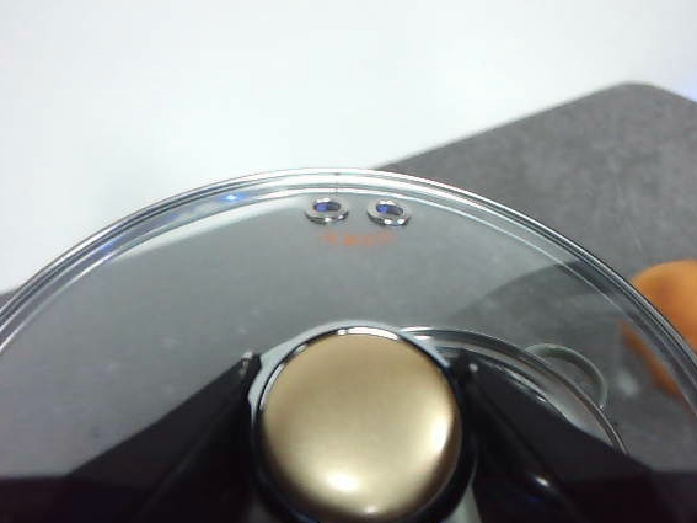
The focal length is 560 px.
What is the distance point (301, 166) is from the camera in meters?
0.843

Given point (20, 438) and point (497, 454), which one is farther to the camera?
point (20, 438)

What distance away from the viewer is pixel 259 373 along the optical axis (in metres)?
0.116

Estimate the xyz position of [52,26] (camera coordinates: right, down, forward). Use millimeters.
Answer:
(-306, -243, 582)

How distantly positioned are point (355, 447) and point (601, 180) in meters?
0.835

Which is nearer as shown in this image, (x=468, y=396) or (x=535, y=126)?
(x=468, y=396)

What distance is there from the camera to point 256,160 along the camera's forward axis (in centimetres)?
80.1

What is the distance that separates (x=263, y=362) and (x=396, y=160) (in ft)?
2.697

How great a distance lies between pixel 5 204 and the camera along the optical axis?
0.678m

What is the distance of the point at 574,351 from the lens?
20.1 centimetres

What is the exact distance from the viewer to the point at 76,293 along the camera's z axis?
187 mm

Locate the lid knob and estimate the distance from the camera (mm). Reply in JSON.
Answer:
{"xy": [358, 430], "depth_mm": 101}

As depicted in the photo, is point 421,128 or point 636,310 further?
point 421,128

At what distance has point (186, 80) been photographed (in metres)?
0.684

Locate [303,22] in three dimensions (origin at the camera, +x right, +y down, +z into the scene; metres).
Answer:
(-0.057, -0.301, 0.706)

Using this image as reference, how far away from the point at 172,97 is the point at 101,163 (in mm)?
121

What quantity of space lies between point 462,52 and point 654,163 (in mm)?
340

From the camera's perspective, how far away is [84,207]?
0.725 metres
